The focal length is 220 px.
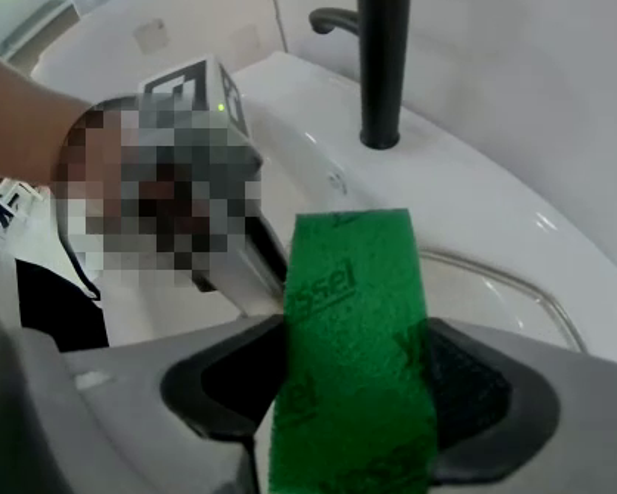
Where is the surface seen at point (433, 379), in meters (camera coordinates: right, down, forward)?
(0.046, 0.055, 0.076)

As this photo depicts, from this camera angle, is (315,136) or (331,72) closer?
(315,136)

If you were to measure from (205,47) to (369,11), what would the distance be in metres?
0.423

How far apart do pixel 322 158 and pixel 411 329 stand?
0.205 meters

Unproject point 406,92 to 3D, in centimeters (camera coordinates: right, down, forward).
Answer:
(11.3, -18.6, 20.9)

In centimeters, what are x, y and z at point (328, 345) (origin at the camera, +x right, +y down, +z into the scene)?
(0.7, 4.2, 9.4)

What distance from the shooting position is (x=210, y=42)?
13.03 inches

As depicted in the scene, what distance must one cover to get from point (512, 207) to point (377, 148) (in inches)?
5.79

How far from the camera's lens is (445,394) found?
68 mm

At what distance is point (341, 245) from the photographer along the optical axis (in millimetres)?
106

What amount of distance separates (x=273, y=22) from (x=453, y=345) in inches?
23.37

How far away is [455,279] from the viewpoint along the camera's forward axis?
15.5 cm

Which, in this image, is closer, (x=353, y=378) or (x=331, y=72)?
(x=353, y=378)

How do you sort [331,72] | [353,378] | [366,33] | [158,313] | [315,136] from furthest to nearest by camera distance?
[158,313]
[331,72]
[315,136]
[366,33]
[353,378]

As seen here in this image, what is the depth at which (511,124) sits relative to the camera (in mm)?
129

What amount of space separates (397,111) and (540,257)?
18.8cm

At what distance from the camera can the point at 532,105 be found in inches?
4.02

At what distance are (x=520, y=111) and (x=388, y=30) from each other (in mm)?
136

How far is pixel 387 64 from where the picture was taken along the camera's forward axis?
0.426 ft

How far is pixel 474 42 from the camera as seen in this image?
0.107m

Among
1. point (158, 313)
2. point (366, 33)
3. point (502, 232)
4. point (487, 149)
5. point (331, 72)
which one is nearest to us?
point (366, 33)

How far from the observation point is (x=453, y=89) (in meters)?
0.156

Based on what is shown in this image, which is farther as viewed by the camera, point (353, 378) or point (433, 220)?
point (433, 220)
